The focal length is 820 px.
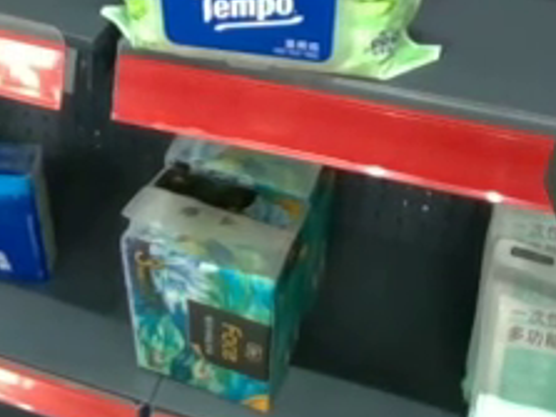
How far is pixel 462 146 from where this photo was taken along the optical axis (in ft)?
1.482

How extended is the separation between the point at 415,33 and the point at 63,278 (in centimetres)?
47.2

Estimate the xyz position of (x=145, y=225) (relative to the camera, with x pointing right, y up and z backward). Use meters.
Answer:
(-0.103, -0.014, -0.635)

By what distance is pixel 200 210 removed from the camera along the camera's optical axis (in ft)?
2.146

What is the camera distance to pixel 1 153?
2.512 ft

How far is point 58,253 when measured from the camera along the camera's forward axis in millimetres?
845

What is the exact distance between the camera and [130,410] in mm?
730

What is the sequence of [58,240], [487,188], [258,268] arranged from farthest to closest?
[58,240]
[258,268]
[487,188]

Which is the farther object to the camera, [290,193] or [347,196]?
[347,196]

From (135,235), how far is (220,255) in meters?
0.069

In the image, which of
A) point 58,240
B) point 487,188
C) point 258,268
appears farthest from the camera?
point 58,240

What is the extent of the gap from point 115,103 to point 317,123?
0.120 metres

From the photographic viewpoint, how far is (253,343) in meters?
0.678

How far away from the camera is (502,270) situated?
74.4cm

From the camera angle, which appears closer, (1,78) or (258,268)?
(1,78)

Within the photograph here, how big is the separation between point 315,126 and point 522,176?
0.111m

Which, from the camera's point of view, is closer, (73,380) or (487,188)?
(487,188)

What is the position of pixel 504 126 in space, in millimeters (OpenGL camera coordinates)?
(117, 43, -449)

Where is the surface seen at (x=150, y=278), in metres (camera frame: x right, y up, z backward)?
(-0.103, -0.056, -0.661)

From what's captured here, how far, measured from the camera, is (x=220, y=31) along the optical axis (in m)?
0.448

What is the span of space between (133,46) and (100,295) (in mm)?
397

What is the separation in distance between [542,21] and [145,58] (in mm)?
242

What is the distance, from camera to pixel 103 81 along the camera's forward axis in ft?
1.608
